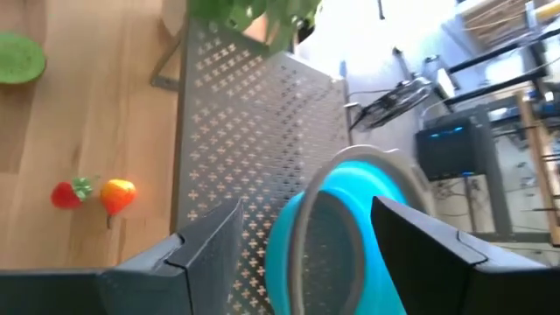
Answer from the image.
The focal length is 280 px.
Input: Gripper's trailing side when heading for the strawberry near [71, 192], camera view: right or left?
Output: right
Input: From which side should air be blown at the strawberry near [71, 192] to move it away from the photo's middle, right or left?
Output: right
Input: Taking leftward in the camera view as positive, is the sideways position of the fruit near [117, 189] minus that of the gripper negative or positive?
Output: positive
